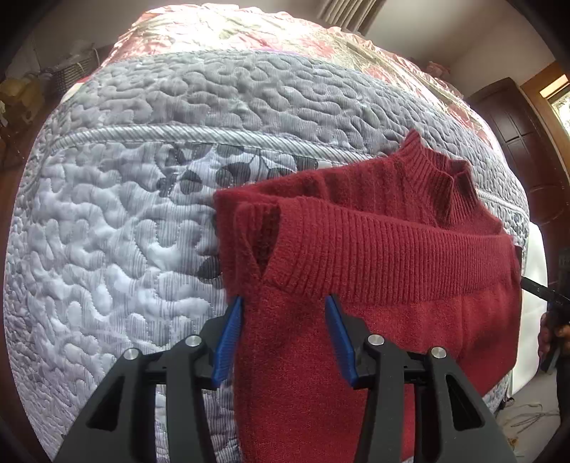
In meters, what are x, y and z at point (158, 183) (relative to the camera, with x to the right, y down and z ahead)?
(-0.092, -0.043, 0.137)

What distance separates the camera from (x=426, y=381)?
5.6cm

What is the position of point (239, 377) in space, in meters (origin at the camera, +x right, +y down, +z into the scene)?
(-0.027, 0.080, 0.110)

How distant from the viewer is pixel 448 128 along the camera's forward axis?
0.751 ft

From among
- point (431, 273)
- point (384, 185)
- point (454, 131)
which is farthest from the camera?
point (454, 131)

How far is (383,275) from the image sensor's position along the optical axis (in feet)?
0.487

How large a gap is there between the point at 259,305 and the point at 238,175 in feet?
0.314

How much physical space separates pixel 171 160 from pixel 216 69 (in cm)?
11.2

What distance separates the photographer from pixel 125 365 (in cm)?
5.4

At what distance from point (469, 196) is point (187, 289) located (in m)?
0.339

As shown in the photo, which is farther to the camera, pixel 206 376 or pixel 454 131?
pixel 454 131

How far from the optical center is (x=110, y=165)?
125 mm

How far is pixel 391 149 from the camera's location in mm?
202

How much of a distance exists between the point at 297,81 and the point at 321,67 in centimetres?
5.7

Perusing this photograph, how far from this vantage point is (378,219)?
0.158m

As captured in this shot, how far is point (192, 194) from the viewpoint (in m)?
0.142

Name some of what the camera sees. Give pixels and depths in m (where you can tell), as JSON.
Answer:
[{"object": "ribbed hem", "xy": [392, 256], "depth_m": 0.151}, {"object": "floral red blanket", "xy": [285, 32]}, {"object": "ribbed collar", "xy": [438, 177], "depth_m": 0.201}, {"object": "dark red knit sweater", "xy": [374, 249], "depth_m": 0.148}, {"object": "dark wooden door", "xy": [527, 150]}]
